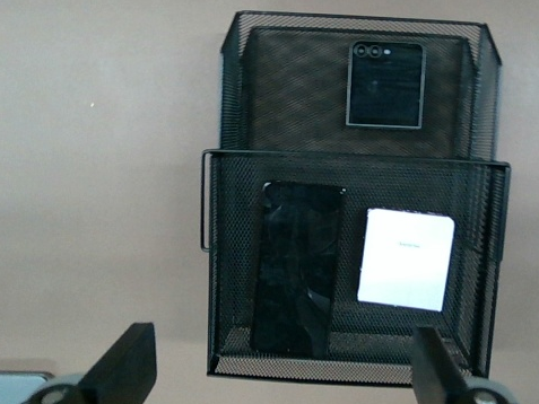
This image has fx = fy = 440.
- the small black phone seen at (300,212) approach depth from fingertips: 220mm
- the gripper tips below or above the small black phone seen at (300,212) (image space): below
